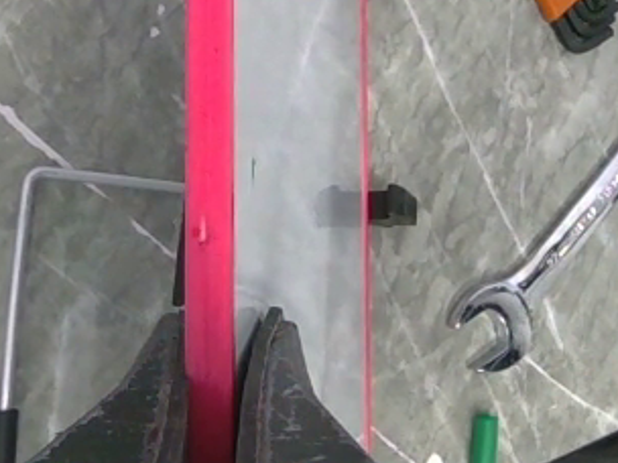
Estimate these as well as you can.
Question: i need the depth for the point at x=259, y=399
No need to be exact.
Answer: Approximately 104mm

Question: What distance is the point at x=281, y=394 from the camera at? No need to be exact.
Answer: Approximately 105mm

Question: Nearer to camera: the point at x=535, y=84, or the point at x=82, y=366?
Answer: The point at x=82, y=366

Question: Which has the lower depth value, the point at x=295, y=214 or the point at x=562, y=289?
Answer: The point at x=295, y=214

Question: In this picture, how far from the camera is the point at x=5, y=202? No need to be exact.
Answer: Approximately 345mm

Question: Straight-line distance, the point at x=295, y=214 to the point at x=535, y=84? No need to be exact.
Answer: Approximately 316mm

